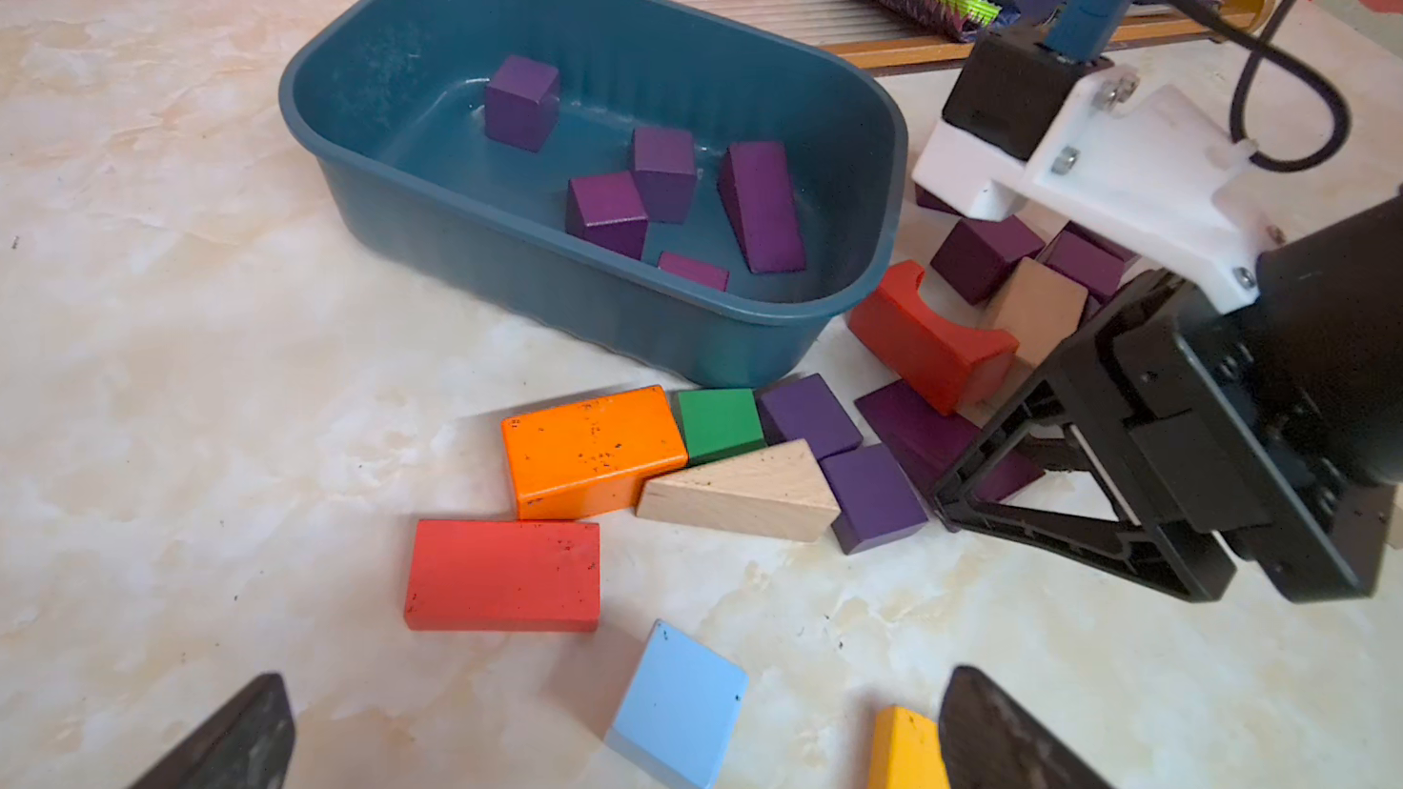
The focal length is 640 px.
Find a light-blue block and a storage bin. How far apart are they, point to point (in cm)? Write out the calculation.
Light-blue block: pixel (680, 707), depth ≈ 17.2 cm
Storage bin: pixel (457, 252), depth ≈ 25.1 cm
Offset in the image plane ≈ 14.7 cm
Depth offset = 25.1 − 17.2 = 7.9 cm
Total distance = √(offset in the image plane² + depth offset²) = √(14.7² + 7.9²) = 16.7 cm
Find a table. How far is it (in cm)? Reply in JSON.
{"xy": [2, 272], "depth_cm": 26.5}
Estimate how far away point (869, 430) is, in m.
0.261
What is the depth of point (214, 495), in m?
0.221
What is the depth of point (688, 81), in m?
0.329
